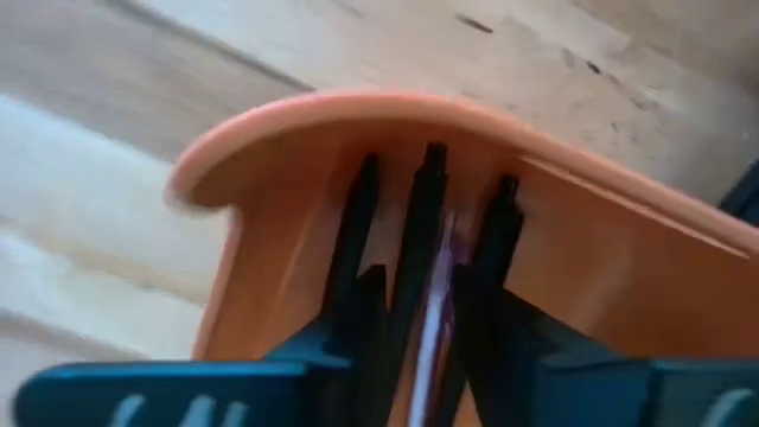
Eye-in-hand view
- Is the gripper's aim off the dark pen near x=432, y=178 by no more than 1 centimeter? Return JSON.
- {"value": false}
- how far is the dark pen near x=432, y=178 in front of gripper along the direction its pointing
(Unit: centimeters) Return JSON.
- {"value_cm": 2.3}
